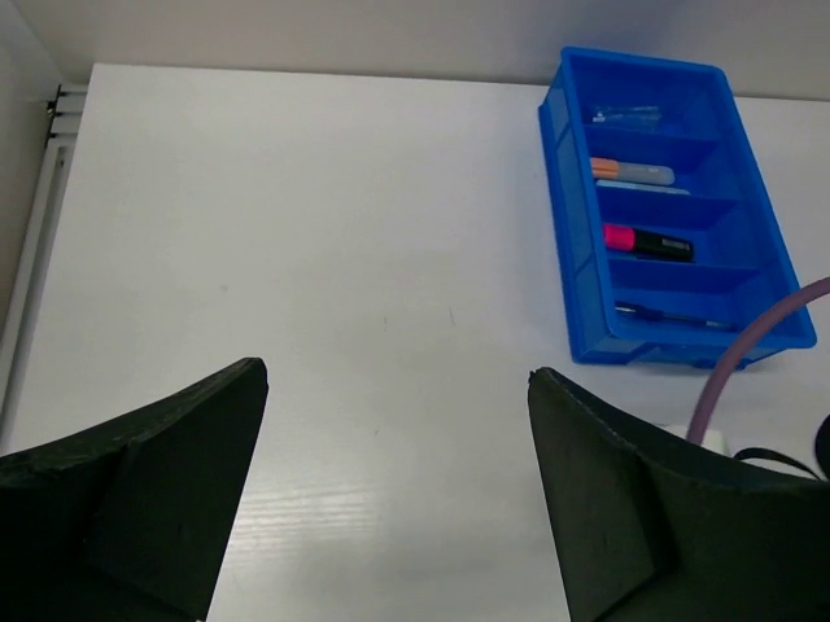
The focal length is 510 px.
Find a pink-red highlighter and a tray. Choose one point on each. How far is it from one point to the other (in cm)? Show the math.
Pink-red highlighter: pixel (647, 241), depth ≈ 54.3 cm
Tray: pixel (560, 233), depth ≈ 54.1 cm
Difference across the image ≈ 9.4 cm
Depth difference = 54.3 − 54.1 = 0.2 cm
Distance = √(difference across the image² + depth difference²) = √(9.4² + 0.2²) = 9.4 cm
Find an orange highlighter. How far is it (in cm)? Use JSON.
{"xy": [632, 170], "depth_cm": 58.1}
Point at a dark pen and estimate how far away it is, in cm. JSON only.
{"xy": [668, 315], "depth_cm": 52.3}
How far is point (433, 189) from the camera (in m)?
0.554
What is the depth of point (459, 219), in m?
0.543
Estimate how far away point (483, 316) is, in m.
0.501
